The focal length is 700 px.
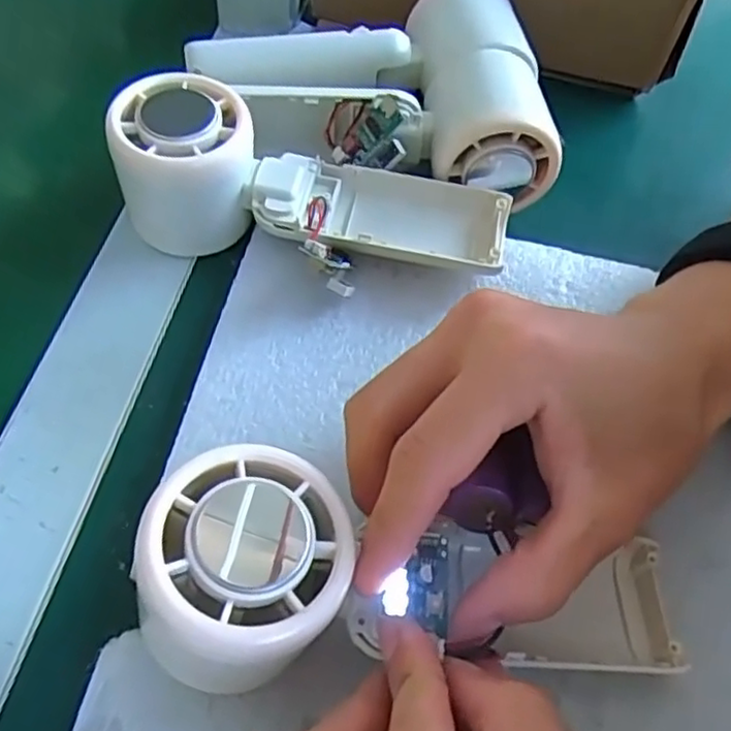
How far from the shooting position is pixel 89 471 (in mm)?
255

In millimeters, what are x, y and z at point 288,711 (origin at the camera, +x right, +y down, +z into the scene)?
(-23, 103, 209)

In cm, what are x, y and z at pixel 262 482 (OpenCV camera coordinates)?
(-2.8, 3.2, 18.9)

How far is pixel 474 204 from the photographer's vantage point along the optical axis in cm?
30.2

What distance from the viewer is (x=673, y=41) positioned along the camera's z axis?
365 mm

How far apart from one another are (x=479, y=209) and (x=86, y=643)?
0.729 feet

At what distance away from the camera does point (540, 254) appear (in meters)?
0.311

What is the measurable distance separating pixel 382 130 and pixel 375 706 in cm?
22.5

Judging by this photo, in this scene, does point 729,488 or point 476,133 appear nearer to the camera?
point 729,488

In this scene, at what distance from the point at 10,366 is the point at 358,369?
33.15 inches

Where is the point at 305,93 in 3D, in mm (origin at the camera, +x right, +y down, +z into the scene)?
(-26, -118, 304)

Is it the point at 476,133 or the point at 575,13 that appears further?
the point at 575,13

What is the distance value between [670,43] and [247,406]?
29.4 cm

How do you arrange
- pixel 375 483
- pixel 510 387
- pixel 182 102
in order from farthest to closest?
pixel 182 102 → pixel 375 483 → pixel 510 387

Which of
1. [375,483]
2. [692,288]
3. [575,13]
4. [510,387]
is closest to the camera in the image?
[510,387]

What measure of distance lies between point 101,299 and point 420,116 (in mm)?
160

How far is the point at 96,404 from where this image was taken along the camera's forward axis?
0.270m

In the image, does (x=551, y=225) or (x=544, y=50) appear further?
(x=544, y=50)

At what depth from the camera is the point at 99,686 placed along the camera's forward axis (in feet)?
0.685

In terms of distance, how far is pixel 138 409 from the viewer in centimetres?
26.6

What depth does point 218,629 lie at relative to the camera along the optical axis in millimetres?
167

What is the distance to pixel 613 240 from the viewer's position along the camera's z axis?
0.324 meters

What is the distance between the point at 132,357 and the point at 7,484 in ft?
0.218
